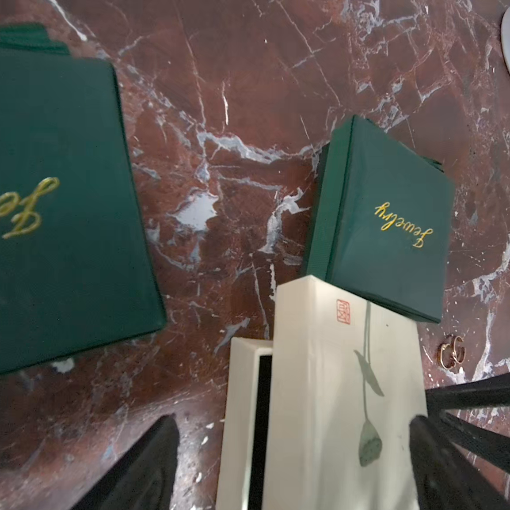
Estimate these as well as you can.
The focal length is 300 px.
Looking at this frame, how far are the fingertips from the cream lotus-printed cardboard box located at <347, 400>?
26mm
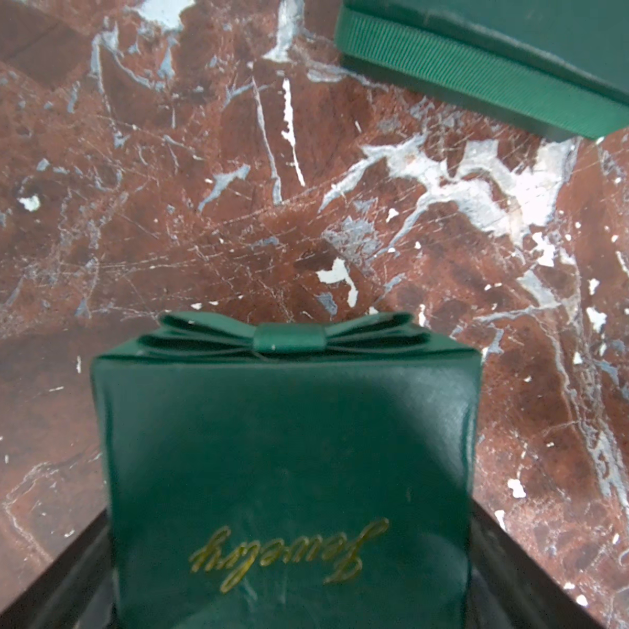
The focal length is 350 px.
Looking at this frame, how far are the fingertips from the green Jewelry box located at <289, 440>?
32mm
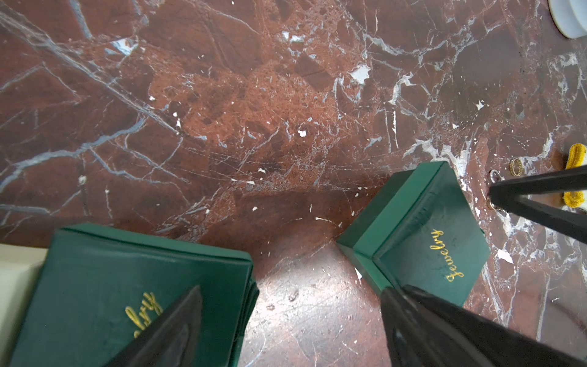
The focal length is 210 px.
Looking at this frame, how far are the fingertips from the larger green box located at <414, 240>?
82mm
